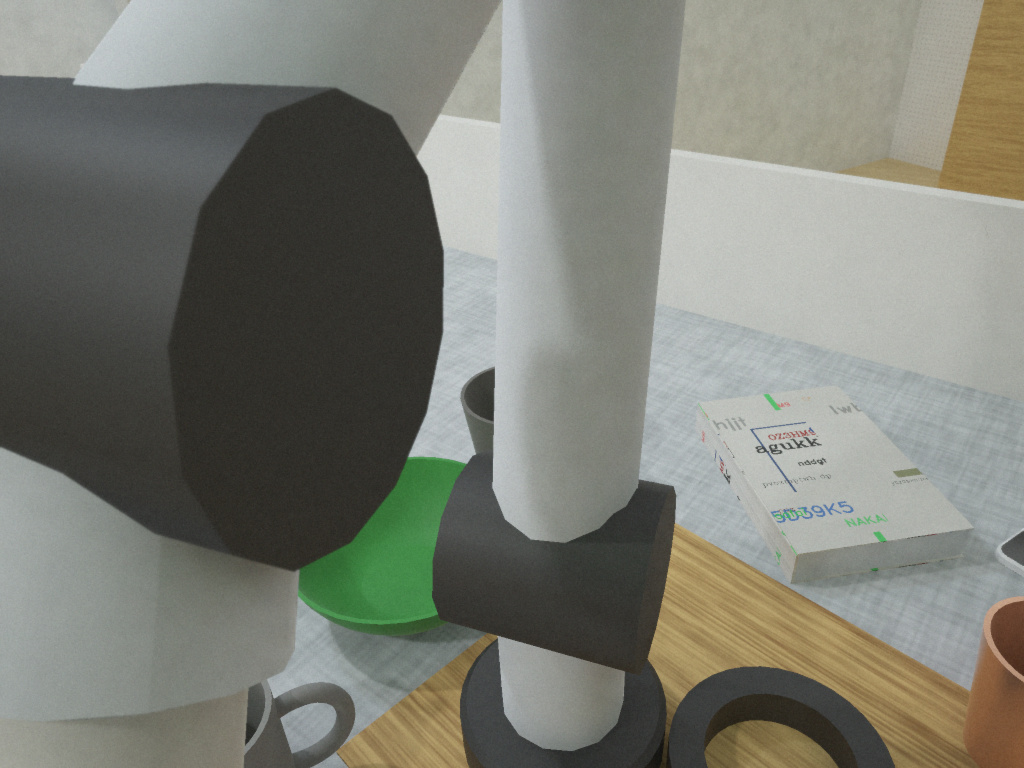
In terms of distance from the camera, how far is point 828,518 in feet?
1.788

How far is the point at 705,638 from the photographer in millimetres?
494

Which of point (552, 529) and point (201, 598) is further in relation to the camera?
point (552, 529)

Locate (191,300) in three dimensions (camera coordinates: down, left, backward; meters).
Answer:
(-0.011, 0.043, -0.105)

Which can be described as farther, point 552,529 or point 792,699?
point 792,699

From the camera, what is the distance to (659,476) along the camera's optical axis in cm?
63.6

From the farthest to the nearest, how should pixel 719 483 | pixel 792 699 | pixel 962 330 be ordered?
pixel 962 330 → pixel 719 483 → pixel 792 699

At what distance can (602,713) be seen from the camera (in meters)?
0.389

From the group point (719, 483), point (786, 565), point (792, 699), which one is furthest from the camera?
point (719, 483)

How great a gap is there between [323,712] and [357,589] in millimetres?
93

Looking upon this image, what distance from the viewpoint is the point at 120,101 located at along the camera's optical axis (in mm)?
126

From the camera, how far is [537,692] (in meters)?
0.375

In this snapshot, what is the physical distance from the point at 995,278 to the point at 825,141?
3.314 m

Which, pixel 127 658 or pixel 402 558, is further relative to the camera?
pixel 402 558

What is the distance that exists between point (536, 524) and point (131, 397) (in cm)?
23.6

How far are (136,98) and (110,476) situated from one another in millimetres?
61

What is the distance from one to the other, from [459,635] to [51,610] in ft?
1.342

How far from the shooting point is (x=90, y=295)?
0.108 meters

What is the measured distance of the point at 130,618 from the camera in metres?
0.125

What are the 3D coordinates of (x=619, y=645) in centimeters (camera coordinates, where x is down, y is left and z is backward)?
(10.8, -4.4, -32.1)

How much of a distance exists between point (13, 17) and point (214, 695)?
2.364 meters

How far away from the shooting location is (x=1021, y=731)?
379mm

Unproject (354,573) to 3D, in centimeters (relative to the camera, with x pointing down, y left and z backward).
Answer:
(13.4, 11.2, -55.2)
